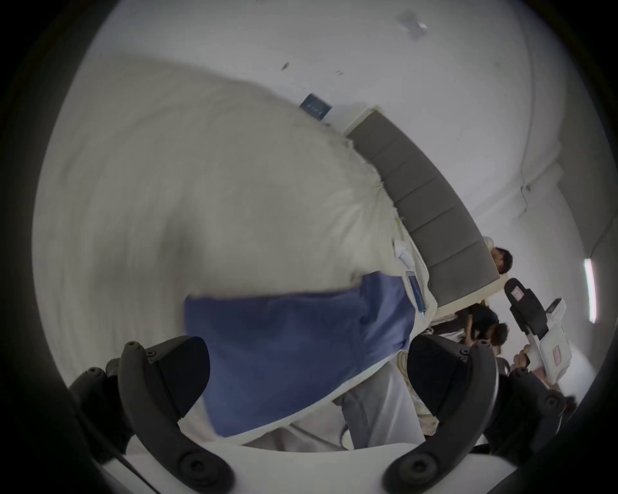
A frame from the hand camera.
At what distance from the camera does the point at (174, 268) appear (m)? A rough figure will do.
0.16
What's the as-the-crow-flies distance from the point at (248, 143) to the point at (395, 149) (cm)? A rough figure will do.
76
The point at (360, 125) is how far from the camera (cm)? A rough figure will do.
96
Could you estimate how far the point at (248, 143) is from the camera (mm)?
340
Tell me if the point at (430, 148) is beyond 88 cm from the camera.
yes
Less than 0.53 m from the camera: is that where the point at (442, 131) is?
no
